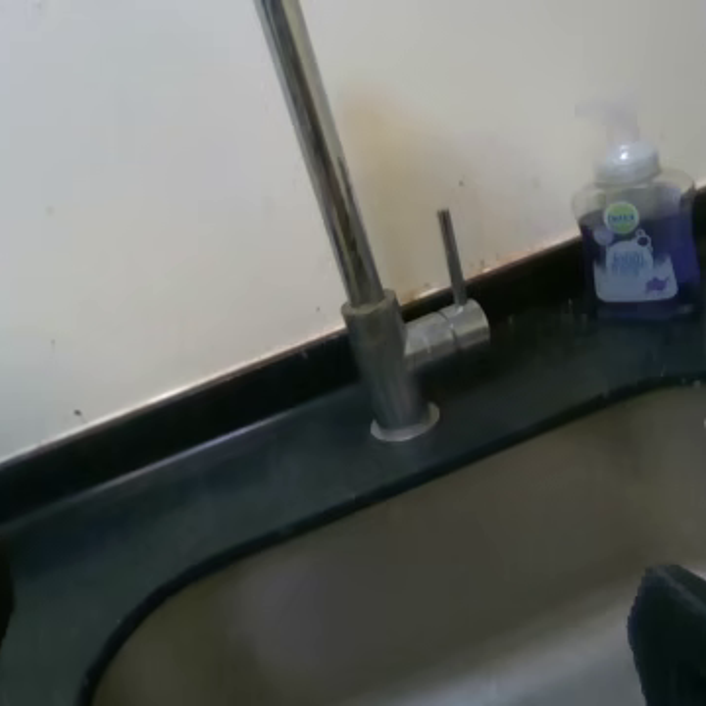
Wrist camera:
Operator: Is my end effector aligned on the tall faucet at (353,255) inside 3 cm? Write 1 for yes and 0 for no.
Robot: 0
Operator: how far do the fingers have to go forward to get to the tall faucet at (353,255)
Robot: About 31.5 cm.
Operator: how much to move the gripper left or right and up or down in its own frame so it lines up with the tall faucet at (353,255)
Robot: Right: 1.5 cm, down: 5.7 cm.
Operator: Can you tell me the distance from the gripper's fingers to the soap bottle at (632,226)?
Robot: About 44.5 cm.
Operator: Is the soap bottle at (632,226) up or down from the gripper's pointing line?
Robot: Down.
